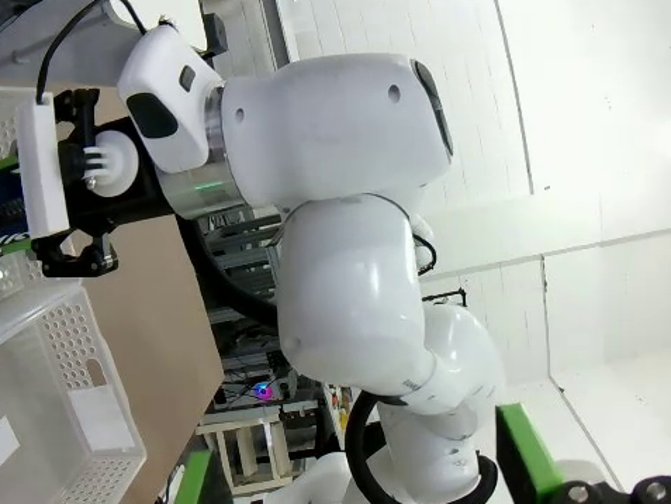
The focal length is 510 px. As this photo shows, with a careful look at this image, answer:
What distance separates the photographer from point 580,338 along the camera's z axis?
3675 millimetres

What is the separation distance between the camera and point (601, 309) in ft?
11.781

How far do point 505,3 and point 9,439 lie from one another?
140.94 inches

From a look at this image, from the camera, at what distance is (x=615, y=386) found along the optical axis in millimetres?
3413

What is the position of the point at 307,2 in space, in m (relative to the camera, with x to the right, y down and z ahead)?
(-0.187, -1.706, 3.200)

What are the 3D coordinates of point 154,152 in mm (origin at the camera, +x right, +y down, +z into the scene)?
(-104, -58, 279)

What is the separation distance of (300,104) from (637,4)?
3.859 m

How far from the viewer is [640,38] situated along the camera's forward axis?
300.1 centimetres

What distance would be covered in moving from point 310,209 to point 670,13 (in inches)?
157.31

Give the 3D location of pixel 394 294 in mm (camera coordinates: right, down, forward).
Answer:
(36, 26, 305)

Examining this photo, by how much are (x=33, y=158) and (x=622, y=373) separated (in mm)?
4227

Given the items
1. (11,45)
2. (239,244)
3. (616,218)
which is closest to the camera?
(11,45)

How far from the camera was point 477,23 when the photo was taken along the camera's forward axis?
3.135m

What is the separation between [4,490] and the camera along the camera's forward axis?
0.379 meters

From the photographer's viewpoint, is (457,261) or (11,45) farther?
(457,261)

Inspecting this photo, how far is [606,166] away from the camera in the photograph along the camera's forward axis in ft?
10.838

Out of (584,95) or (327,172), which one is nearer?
(327,172)

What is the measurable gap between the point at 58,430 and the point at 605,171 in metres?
3.703

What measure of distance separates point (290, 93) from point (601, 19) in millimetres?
3682

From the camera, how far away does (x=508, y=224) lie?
351.1 cm

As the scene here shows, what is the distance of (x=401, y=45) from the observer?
3.238m

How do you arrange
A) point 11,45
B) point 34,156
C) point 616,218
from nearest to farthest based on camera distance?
point 34,156
point 11,45
point 616,218
